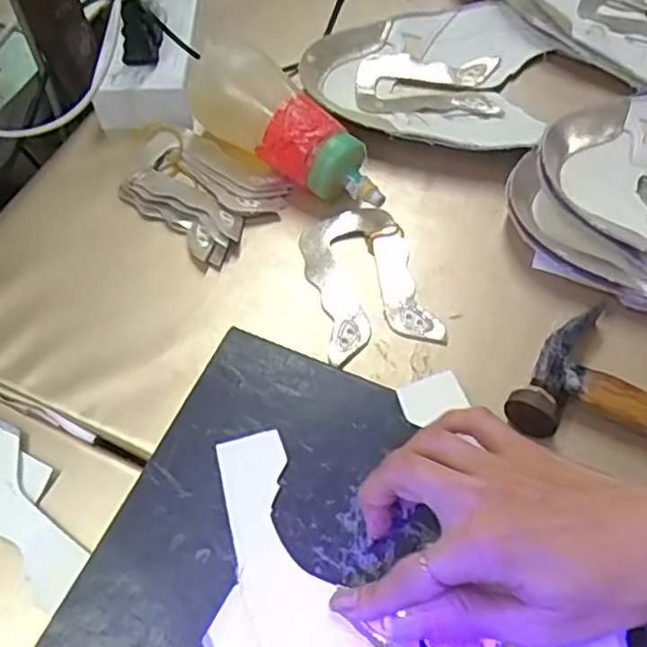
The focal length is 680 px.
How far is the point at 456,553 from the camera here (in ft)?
0.925

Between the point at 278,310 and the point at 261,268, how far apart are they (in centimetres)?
3.6

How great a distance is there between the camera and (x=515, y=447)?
0.320 m

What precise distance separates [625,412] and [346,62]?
1.094 ft

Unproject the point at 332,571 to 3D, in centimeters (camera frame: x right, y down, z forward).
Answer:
(0.5, 11.9, 32.7)

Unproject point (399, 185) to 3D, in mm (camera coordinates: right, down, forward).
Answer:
(54, -98, 480)

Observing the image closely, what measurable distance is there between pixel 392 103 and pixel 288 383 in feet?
0.826

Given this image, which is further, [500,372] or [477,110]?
[477,110]

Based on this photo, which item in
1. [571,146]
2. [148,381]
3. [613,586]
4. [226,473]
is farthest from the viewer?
[571,146]

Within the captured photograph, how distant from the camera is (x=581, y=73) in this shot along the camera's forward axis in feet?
1.728

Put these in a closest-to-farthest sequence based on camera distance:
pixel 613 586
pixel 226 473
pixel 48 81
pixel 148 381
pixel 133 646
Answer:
pixel 613 586
pixel 133 646
pixel 226 473
pixel 148 381
pixel 48 81

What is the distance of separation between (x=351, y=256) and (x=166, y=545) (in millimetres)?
213

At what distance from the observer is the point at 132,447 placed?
392 mm

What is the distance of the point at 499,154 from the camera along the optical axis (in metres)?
0.466

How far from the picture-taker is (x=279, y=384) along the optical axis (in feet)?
1.248

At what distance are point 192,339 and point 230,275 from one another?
0.052 metres

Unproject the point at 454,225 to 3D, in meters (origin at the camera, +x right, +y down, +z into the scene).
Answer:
(0.088, -0.066, 0.455)

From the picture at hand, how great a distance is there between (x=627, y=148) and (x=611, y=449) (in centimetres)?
21.2

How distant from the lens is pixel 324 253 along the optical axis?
44.8cm

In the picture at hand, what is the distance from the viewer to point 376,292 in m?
0.430

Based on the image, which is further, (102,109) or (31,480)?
(102,109)

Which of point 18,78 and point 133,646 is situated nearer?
point 133,646

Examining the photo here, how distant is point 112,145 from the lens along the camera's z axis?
0.511 meters
